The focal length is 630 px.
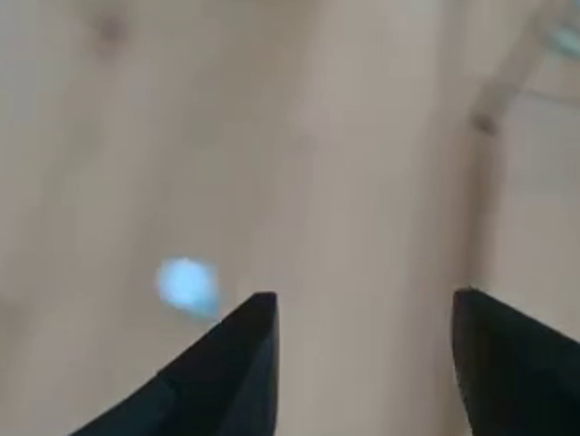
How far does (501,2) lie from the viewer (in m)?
0.511

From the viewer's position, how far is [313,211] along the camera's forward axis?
1.455 feet

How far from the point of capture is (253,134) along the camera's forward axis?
1.515 feet

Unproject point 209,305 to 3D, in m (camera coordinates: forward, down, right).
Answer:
(0.417, 0.058, -0.053)

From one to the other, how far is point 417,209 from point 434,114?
3.14 inches

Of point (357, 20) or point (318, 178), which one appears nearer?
point (318, 178)

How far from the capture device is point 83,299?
1.363ft

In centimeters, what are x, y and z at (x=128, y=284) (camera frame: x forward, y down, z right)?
(42.0, 4.4, -10.8)

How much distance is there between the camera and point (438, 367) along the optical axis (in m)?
0.410

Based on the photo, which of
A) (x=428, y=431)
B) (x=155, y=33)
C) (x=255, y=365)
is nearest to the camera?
(x=255, y=365)

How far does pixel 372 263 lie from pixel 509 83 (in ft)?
0.618

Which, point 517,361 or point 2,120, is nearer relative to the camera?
point 517,361

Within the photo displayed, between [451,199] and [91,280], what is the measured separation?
0.849 feet

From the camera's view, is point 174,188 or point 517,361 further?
point 174,188

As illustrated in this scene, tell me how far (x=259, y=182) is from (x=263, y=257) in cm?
5.6

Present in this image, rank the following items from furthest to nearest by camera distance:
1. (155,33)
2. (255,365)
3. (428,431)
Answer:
(155,33) → (428,431) → (255,365)

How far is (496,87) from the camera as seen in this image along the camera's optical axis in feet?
1.590

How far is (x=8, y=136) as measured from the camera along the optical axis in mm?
452

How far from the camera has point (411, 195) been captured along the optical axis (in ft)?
1.478

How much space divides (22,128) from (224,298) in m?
0.194

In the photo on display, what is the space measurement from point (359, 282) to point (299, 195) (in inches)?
2.97

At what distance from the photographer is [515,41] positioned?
19.68 inches

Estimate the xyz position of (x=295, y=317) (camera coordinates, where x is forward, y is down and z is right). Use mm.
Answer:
(417, 66, 4)
